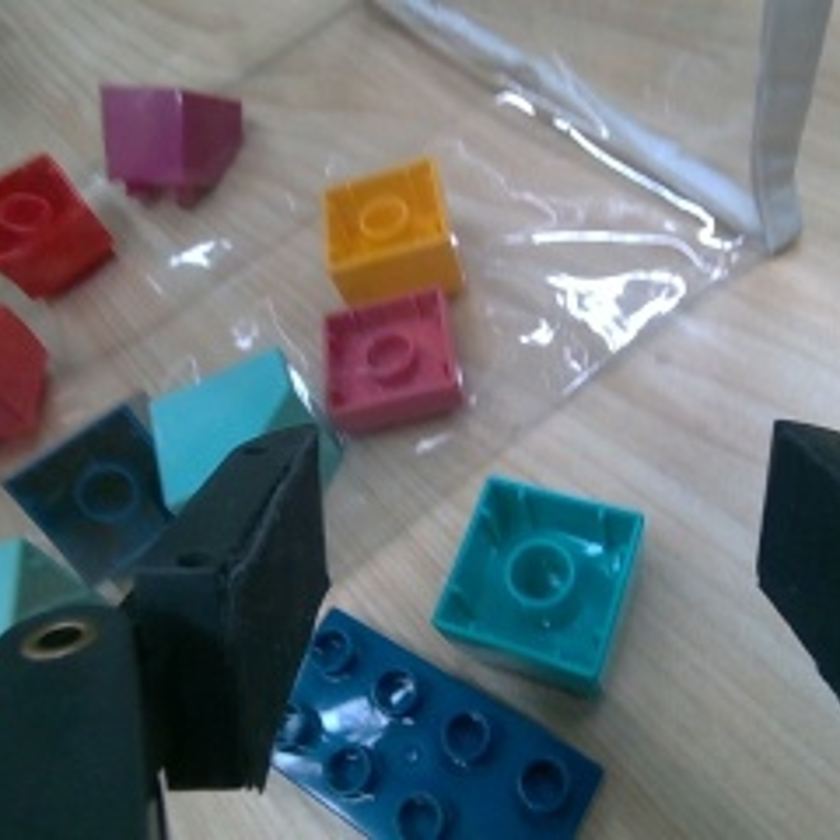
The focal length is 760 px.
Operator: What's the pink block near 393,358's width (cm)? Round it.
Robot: 3cm
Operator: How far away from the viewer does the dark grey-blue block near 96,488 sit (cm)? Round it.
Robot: 17cm
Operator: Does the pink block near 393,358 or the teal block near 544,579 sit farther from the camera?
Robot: The pink block
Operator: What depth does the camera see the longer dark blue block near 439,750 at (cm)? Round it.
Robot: 14cm
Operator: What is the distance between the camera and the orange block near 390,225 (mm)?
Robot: 201mm
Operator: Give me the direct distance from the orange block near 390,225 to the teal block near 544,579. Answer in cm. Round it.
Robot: 10cm
